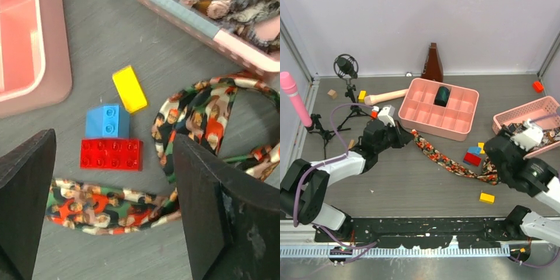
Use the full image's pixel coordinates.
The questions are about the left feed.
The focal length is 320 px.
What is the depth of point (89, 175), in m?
0.374
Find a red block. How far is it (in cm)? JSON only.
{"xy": [111, 153], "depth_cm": 32.9}
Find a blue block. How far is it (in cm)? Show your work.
Position in the image: (107, 121)
Edge pixels: (107, 104), (107, 138)
Size in pixels = 138 − 104 = 34 px
Actual size ≈ 3.5 cm
Distance = focal length × actual size ÷ size in pixels = 320 × 3.5 ÷ 34 = 32.9 cm
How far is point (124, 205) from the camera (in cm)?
34.4
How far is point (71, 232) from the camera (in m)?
0.367
